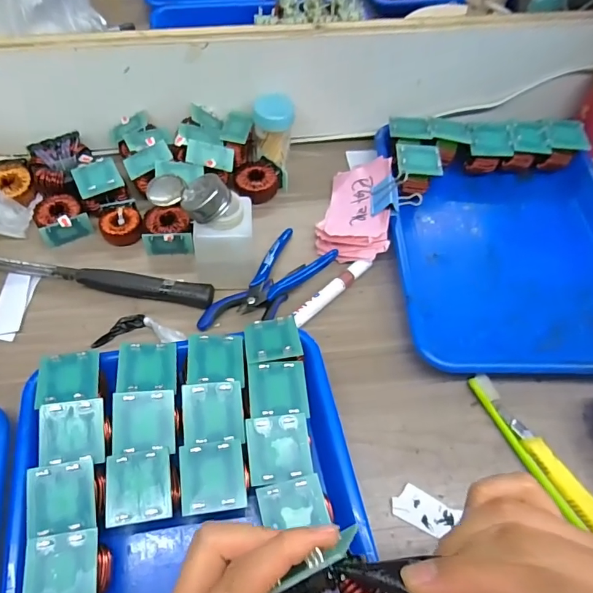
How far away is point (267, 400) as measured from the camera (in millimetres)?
327

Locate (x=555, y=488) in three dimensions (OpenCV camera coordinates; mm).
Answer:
(202, 153, 354)

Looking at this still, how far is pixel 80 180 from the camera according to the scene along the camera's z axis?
1.439ft

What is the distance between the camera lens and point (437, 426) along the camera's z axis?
1.248ft

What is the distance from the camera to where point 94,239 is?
461mm

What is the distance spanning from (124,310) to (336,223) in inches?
9.58

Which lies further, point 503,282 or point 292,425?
point 503,282

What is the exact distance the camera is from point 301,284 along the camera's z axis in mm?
438

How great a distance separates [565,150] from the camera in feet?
1.864

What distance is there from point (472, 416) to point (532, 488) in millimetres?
221

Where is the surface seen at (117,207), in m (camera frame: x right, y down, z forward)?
(-0.196, -0.096, 0.455)

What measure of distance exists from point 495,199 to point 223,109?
1.124 feet

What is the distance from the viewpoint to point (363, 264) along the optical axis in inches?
17.80

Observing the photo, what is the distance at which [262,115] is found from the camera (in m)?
0.489

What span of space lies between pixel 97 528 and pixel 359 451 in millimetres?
209

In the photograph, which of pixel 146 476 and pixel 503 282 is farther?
pixel 503 282

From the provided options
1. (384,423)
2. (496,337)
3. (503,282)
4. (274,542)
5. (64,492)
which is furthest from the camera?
(503,282)

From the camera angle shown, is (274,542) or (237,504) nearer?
(274,542)

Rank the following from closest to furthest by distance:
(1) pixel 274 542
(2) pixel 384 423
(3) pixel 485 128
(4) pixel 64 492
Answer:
(1) pixel 274 542, (4) pixel 64 492, (2) pixel 384 423, (3) pixel 485 128

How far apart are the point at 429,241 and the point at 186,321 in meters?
0.277

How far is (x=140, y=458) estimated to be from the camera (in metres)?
0.292

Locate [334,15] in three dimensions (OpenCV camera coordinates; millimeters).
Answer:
(52, -420, 675)

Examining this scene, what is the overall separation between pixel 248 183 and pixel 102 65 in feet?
0.627
